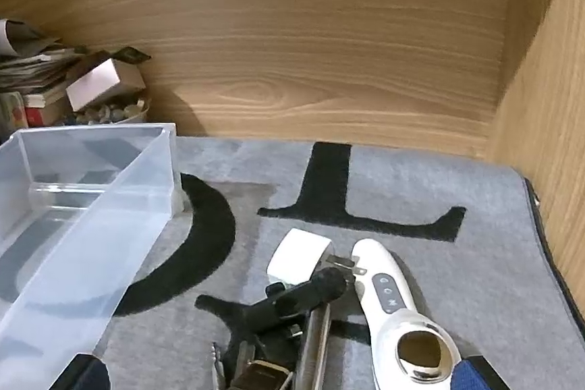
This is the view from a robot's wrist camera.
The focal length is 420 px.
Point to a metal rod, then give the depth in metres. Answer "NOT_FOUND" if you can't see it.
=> (312, 374), 0.20 metres
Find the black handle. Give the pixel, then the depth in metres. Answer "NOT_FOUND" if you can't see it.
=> (302, 294), 0.23 metres
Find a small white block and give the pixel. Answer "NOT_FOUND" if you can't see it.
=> (299, 254)
